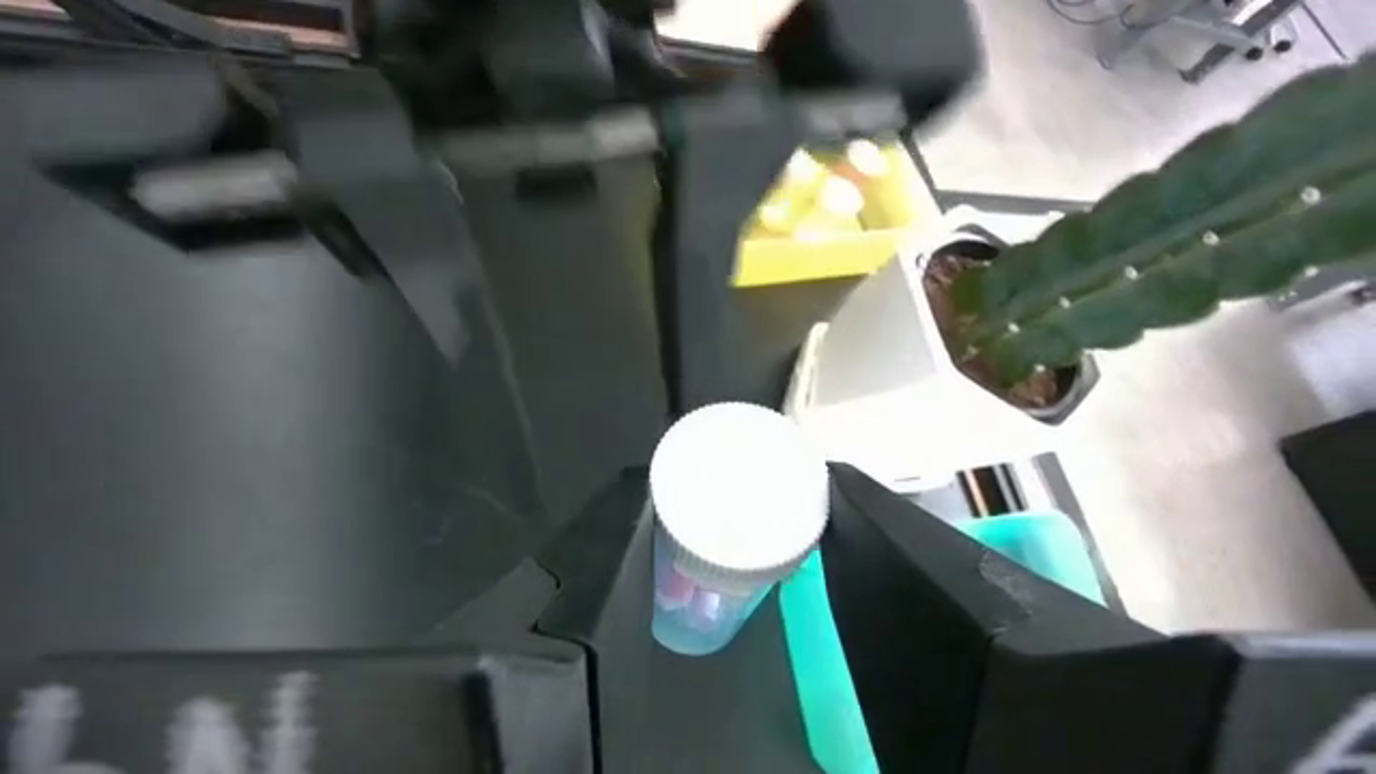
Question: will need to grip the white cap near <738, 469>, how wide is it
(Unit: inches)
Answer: 1.0 inches

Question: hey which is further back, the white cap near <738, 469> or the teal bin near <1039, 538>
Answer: the teal bin

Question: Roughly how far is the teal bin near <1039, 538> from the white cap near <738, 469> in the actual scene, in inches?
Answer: 15.4 inches

